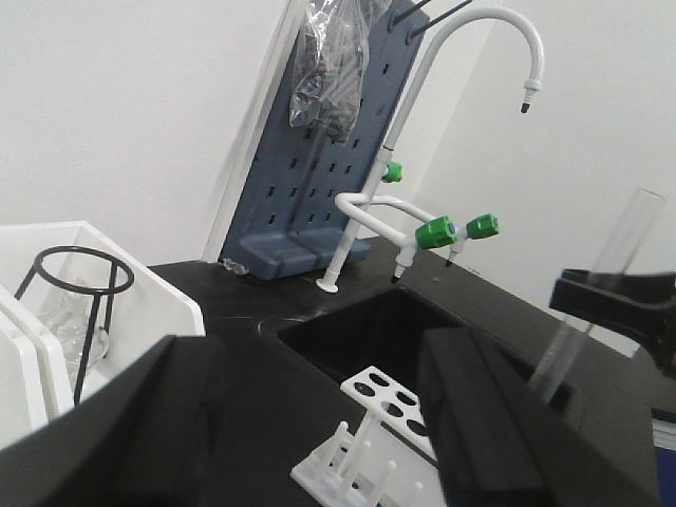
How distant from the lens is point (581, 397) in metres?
0.978

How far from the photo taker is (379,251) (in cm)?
134.5

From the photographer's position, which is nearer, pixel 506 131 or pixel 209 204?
pixel 209 204

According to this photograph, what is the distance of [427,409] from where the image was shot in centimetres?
11.1

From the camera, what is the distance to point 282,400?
24.15 inches

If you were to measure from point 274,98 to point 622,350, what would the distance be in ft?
3.621

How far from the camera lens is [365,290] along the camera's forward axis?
104.7 centimetres

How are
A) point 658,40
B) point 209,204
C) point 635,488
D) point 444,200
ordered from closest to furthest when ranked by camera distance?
point 635,488 → point 209,204 → point 658,40 → point 444,200

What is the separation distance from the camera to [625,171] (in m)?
1.285

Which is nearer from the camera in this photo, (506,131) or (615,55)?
(615,55)

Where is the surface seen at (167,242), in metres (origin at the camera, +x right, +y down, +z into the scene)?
(-0.239, 0.011, 0.803)

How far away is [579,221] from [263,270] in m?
0.894

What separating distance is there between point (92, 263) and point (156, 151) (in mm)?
237

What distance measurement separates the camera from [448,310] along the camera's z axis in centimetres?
112.9

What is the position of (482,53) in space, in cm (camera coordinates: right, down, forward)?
(43.1, -49.6, 143.9)

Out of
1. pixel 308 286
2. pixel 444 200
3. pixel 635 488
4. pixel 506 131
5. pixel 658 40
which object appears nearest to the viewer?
pixel 635 488

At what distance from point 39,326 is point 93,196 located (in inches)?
11.65

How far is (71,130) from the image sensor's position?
0.590 metres

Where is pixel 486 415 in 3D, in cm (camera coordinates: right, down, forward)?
(2.8, 3.1, 9.2)

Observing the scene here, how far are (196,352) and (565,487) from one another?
2.69 inches

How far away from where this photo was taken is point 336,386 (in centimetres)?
69.1

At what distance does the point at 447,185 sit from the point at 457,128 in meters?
0.164

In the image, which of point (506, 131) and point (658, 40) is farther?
point (506, 131)
